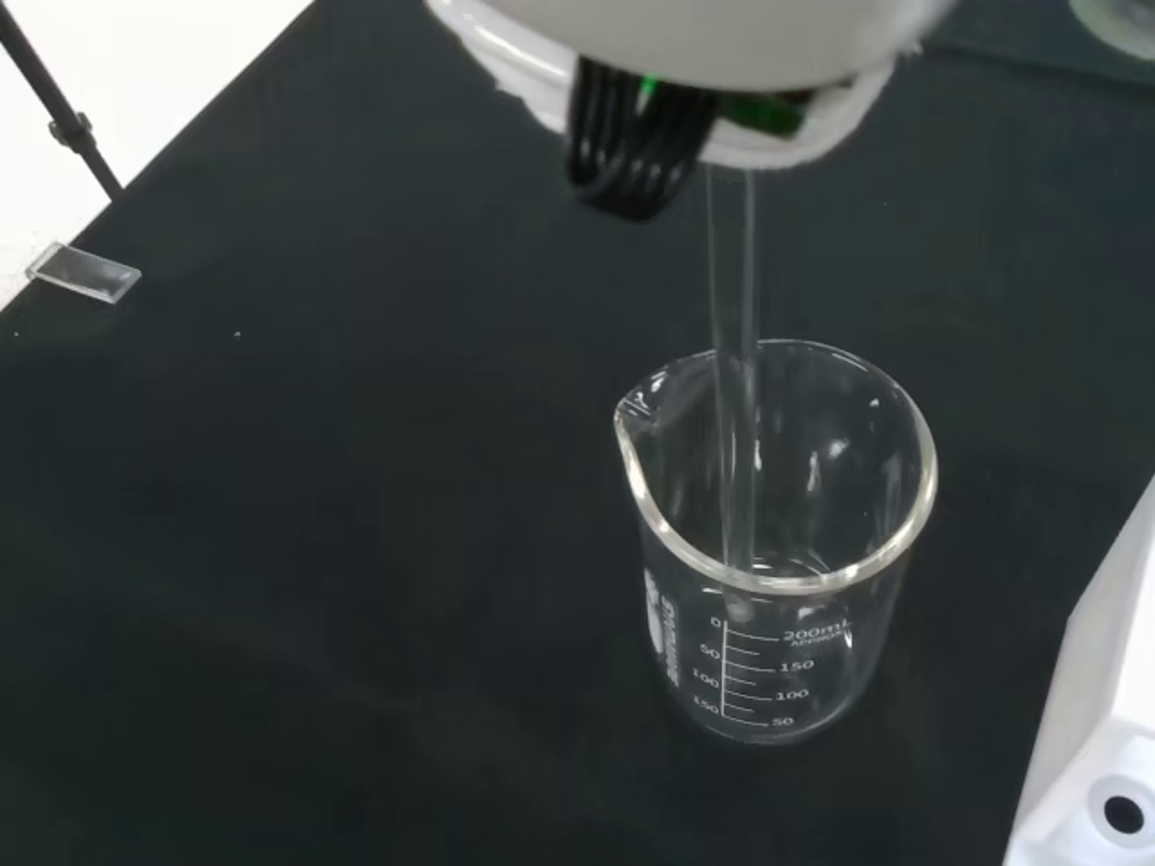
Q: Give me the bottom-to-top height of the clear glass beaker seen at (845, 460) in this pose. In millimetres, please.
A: 97 mm
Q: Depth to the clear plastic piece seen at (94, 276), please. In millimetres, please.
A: 441 mm
